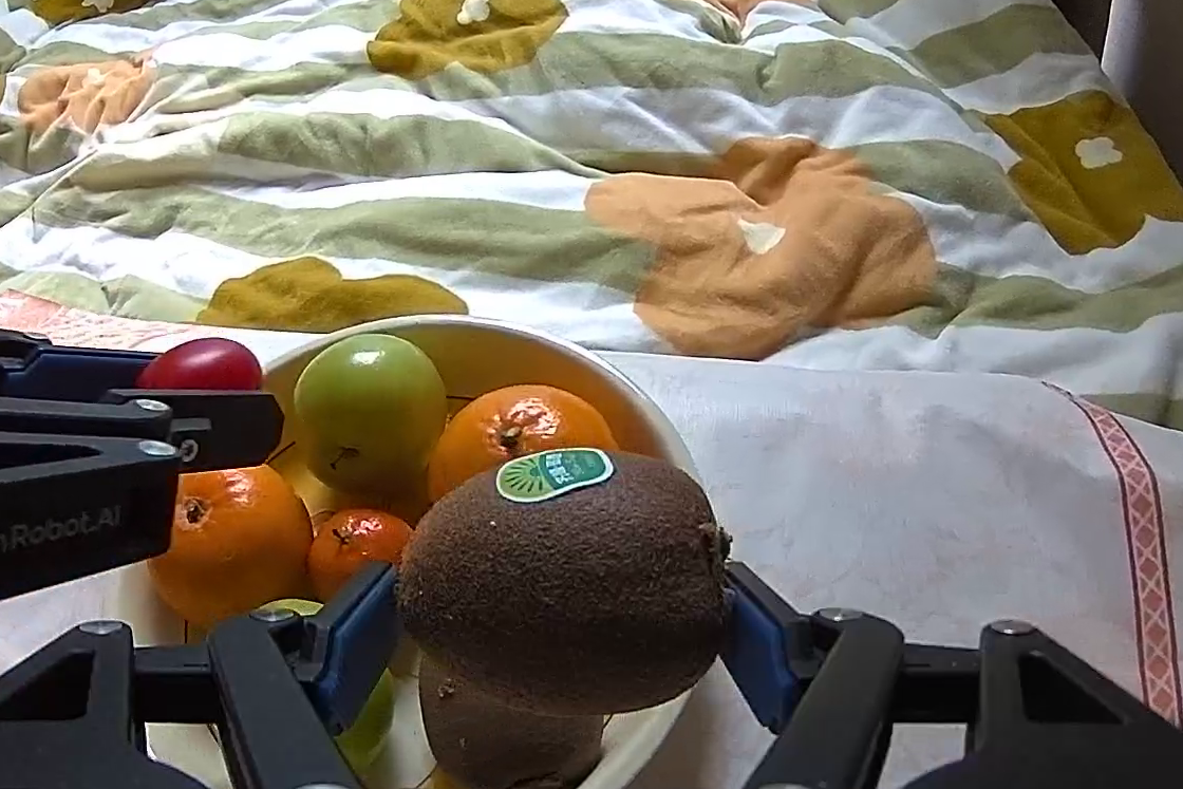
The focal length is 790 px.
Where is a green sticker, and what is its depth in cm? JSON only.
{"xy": [536, 477], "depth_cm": 12.4}
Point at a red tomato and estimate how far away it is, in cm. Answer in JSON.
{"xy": [212, 363], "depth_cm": 17.8}
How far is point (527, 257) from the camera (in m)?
0.607
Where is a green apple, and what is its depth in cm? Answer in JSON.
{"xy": [371, 396], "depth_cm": 24.8}
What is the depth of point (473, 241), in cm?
62.5
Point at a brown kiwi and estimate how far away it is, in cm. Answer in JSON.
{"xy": [577, 601], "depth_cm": 11.1}
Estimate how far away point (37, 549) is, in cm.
9.5
